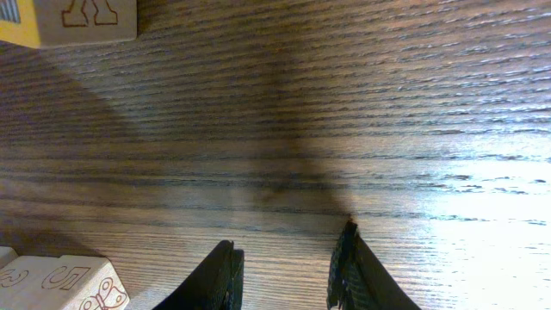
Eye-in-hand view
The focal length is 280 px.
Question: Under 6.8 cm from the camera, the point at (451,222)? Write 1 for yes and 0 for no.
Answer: 0

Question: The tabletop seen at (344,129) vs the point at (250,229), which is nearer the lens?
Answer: the tabletop seen at (344,129)

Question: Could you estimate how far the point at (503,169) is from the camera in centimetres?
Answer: around 7.6 cm

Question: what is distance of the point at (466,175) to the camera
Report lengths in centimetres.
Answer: around 7.9 cm

